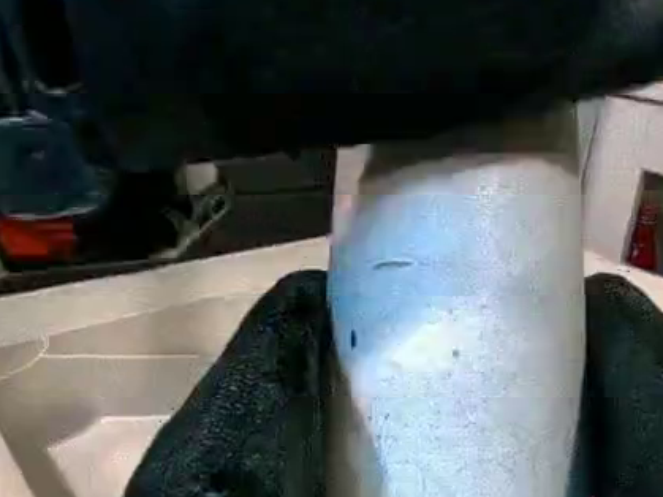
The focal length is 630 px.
<question>Find the real distance, not the image one, between the tube at (450, 388) and the surface at (617, 448).</question>
<answer>2.4 centimetres</answer>
<question>What depth does the camera see the tube at (450, 388) at?</question>
<answer>8.1 centimetres</answer>
<question>how far between the surface at (407, 203) and the surface at (383, 309)</question>
<answer>1.5 centimetres</answer>
<question>Tell me the distance between the camera and the surface at (489, 141).</question>
<answer>8.6 centimetres</answer>
